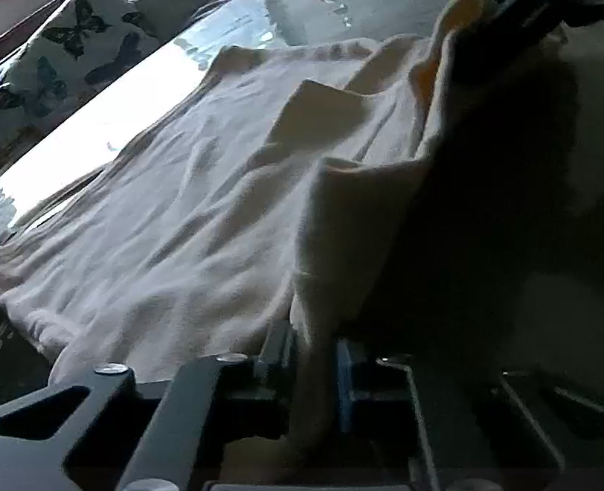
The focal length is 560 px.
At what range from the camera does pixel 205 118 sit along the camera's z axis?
39.8 cm

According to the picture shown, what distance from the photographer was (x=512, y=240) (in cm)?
18.9

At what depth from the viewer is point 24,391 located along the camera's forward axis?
0.849ft

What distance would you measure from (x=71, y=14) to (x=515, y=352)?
2.033 meters

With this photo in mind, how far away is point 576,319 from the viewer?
0.153m

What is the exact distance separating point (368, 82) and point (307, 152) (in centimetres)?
6.5

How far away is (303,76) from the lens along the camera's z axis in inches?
14.70

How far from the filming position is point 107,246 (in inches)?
12.56

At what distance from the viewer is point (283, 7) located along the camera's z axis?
57.1 centimetres

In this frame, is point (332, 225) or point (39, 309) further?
point (39, 309)

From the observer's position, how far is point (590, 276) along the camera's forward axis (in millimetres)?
162

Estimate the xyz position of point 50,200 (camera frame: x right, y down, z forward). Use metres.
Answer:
(-0.214, -0.035, 0.439)

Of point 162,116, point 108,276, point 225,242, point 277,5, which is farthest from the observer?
point 277,5

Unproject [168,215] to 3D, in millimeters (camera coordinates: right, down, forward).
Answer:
(-76, -17, 312)

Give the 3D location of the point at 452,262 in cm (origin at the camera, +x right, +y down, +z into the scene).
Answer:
(5.4, 0.6, 19.4)

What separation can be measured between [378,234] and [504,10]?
0.287 ft

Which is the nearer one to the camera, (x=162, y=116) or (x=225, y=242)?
(x=225, y=242)

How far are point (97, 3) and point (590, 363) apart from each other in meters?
2.080

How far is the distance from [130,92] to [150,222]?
32.1cm

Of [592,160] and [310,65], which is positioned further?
[310,65]

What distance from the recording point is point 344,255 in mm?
162

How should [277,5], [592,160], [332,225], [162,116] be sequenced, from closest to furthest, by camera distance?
[332,225] → [592,160] → [162,116] → [277,5]

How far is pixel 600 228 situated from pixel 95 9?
6.668ft
